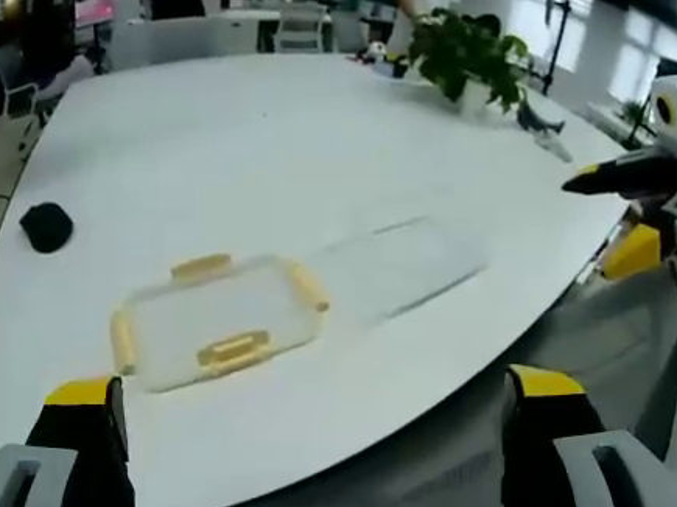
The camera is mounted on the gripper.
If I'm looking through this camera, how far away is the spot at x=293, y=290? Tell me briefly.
Around 32.7 centimetres.

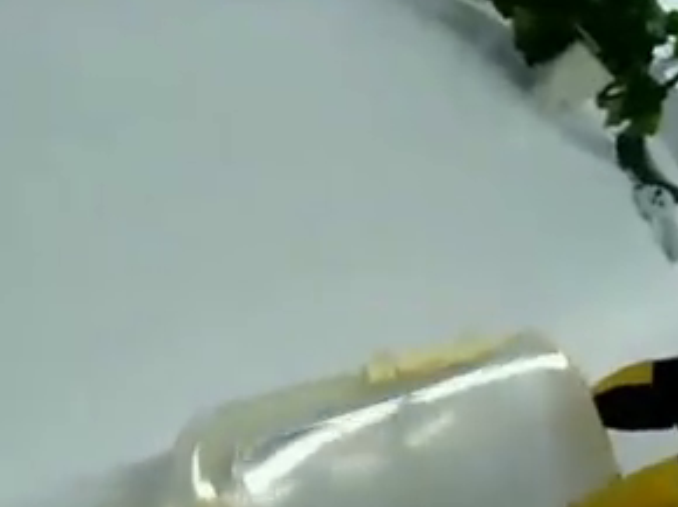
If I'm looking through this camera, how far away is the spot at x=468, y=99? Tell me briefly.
Around 50.1 centimetres.

